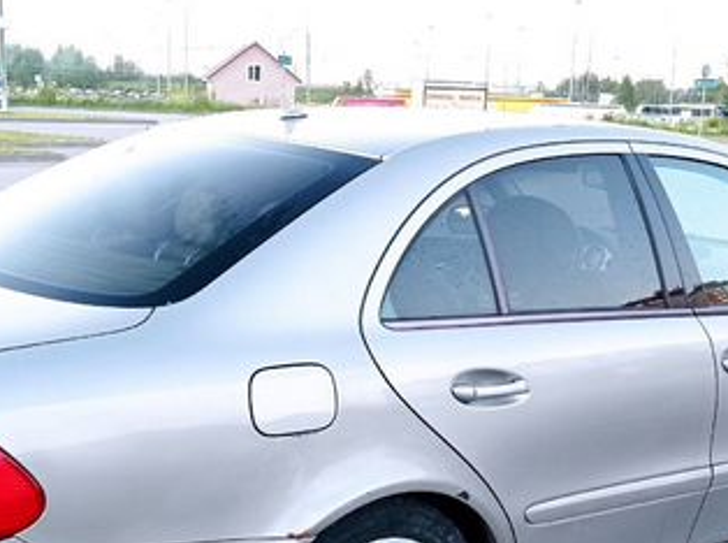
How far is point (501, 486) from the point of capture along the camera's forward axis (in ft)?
10.2

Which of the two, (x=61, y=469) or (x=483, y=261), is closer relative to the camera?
(x=61, y=469)

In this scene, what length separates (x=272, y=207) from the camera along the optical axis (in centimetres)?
312

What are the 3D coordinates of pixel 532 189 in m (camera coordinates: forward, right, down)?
(3.47, 0.45, -0.22)

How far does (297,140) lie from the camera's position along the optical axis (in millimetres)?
3521

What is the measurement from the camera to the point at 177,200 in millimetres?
3330

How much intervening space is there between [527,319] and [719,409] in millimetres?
754

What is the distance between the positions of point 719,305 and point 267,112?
146cm

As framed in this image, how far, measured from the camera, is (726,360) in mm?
3636

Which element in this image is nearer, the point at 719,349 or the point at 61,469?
the point at 61,469

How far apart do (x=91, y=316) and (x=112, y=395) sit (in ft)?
0.89

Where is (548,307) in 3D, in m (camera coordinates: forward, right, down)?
(3.33, 0.48, 0.10)

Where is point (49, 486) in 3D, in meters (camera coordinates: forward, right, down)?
(2.45, -0.61, 0.42)

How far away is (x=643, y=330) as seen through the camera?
3.48m

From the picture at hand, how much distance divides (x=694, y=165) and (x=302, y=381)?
170 centimetres

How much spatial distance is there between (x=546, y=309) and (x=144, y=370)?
1173 mm

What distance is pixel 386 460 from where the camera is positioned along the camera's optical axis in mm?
2854

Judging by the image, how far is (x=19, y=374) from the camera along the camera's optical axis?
2.51 meters

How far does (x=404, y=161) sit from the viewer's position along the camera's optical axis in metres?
3.26

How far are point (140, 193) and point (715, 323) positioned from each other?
166cm
